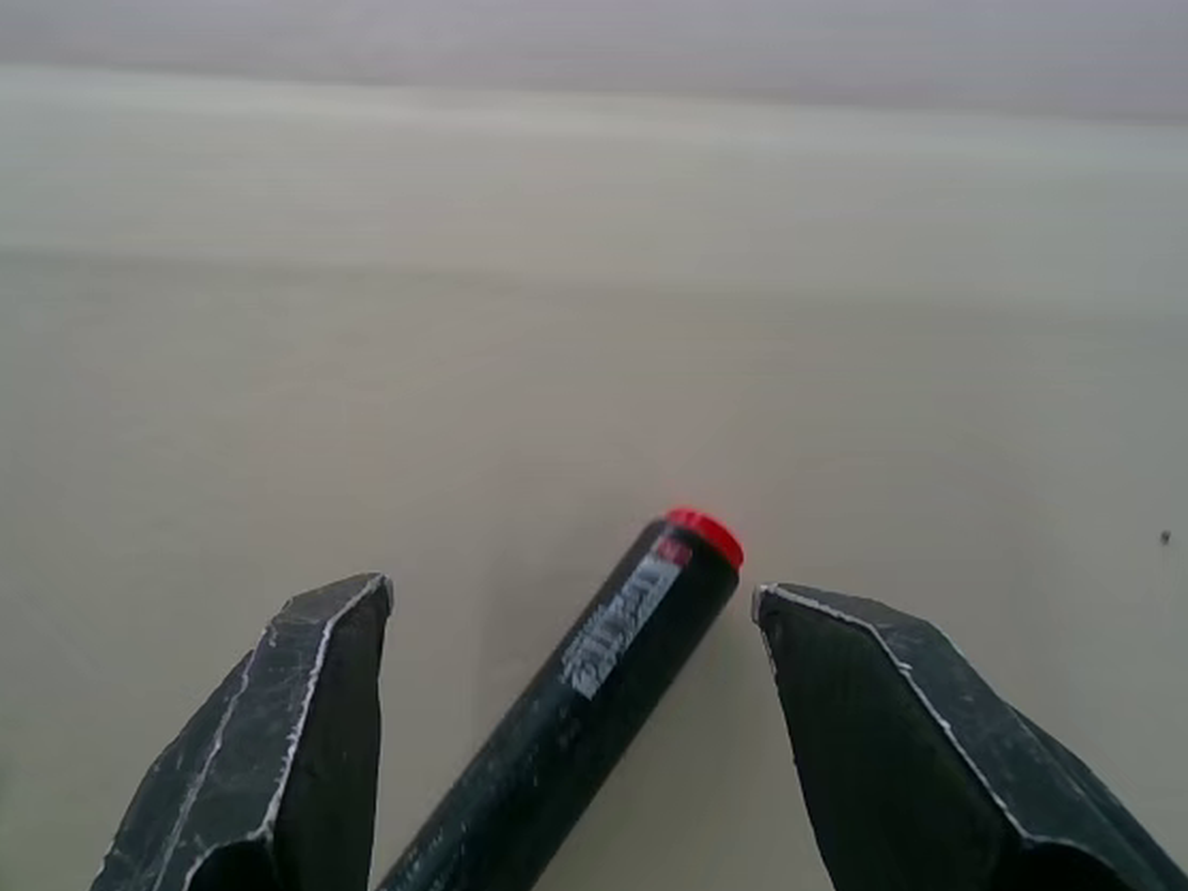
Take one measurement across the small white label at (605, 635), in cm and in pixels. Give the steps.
True size ~ 2.5 cm
Edges: (571, 685), (661, 557)
Size in pixels = sqrt((661 - 571)**2 + (685 - 557)**2) = 156 px
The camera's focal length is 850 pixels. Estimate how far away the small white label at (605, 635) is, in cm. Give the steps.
Distance from the camera = focal length * true size / size in pixels = 850 * 2.5 / 156 = 13.6 cm
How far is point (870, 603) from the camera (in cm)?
8.6
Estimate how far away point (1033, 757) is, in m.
0.064
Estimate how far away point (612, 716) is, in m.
0.127
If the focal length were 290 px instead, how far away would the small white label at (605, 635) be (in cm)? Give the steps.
Distance from the camera = focal length * true size / size in pixels = 290 * 2.5 / 156 = 4.6 cm
